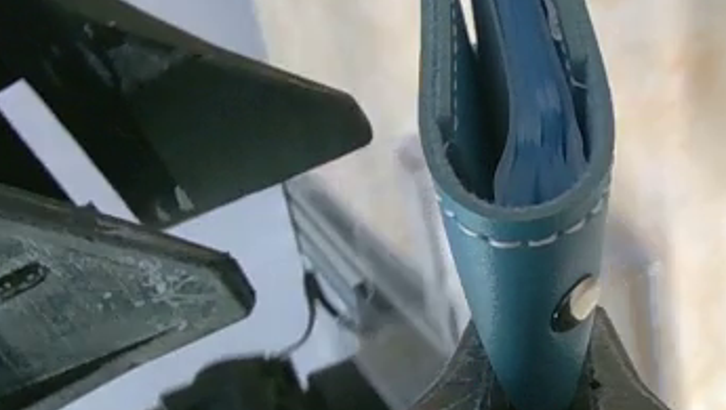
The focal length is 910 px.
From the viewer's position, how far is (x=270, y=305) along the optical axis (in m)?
0.89

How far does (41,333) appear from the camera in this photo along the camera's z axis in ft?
0.60

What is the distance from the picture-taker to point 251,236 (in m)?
0.86

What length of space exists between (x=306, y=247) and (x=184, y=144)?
0.60 meters

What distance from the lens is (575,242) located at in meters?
0.08

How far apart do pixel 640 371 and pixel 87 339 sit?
0.596 feet

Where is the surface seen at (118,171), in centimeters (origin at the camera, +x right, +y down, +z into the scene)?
(-6.0, -0.9, 25.4)

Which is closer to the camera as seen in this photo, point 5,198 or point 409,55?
point 5,198

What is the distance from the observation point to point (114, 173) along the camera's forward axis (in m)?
0.26

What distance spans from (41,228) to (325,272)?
2.063 feet

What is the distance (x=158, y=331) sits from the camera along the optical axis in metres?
0.18

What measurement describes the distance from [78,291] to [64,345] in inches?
0.54

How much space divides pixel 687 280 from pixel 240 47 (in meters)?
0.59

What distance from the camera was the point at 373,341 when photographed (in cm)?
61.1

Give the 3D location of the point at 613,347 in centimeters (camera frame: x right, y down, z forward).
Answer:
(3.2, 1.9, 11.5)

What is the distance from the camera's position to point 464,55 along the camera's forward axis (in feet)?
0.32

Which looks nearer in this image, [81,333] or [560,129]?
[560,129]

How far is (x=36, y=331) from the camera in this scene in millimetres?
183

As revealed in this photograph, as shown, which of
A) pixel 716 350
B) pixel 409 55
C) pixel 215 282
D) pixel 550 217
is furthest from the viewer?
pixel 409 55

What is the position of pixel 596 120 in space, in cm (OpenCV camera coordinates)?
(2.2, -0.8, 8.3)

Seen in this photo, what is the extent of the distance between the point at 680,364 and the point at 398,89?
0.756 feet

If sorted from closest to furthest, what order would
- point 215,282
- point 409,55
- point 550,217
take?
1. point 550,217
2. point 215,282
3. point 409,55

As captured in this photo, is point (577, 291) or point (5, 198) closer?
point (577, 291)
